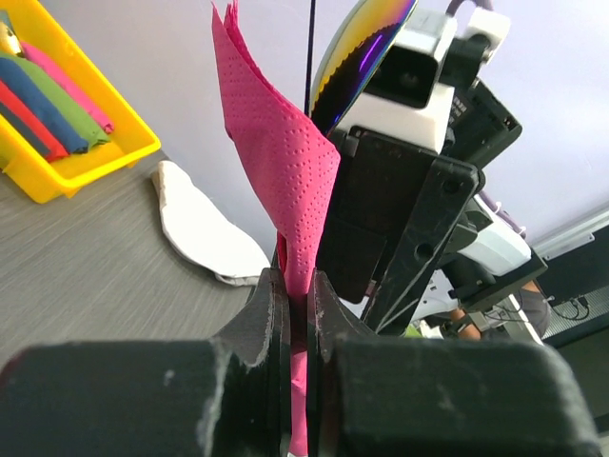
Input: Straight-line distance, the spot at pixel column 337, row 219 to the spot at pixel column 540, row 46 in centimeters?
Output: 66.6
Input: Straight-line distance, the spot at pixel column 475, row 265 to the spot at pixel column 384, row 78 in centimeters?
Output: 39.4
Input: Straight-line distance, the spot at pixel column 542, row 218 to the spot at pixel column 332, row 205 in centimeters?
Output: 75.9
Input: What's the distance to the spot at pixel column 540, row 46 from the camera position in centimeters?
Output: 64.6
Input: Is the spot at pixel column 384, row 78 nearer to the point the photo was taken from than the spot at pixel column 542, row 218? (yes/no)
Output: yes
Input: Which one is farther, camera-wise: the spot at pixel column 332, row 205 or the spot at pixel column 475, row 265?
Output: spot at pixel column 475, row 265
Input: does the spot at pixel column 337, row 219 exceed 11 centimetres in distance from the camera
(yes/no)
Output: yes
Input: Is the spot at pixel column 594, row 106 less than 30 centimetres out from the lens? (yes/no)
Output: no
